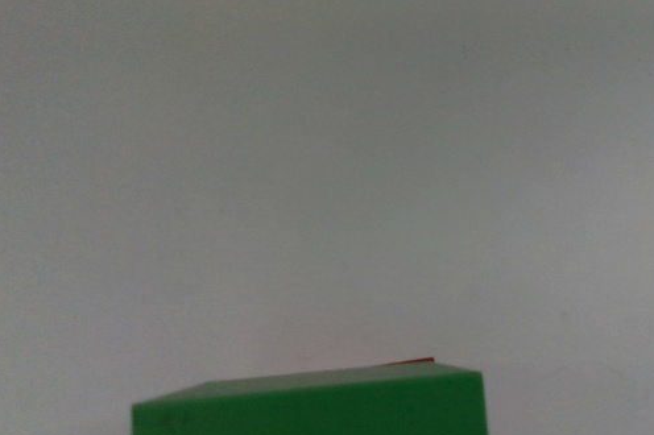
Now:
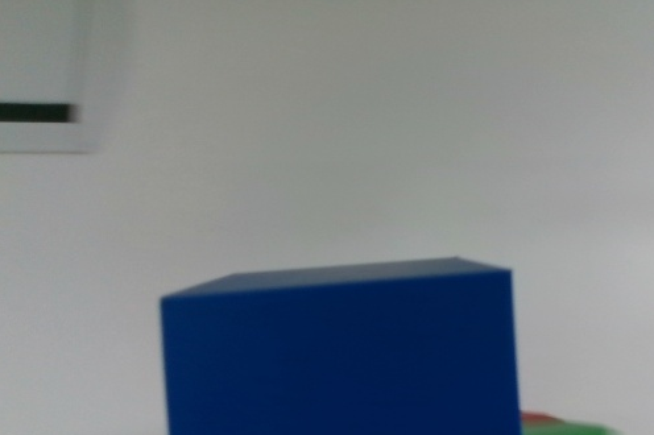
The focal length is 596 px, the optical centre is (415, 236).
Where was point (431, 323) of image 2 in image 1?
on the gripper
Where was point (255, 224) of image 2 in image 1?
out of view
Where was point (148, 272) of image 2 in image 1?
out of view
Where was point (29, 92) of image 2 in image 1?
out of view
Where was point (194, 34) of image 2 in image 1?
out of view
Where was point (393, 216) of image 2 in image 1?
[192, 21]
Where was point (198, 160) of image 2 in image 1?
out of view
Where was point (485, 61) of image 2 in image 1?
out of view
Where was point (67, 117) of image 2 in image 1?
out of view
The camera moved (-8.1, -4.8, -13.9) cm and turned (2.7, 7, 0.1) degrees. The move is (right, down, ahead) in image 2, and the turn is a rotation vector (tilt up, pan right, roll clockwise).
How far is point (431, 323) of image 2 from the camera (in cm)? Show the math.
Match in image 1: it moves with the camera, so can't triangulate
Depth by eye ≈ 10.7 cm
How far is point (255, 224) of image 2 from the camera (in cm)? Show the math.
Match in image 1: out of view, so can't triangulate
Depth by eye ≈ 31.4 cm
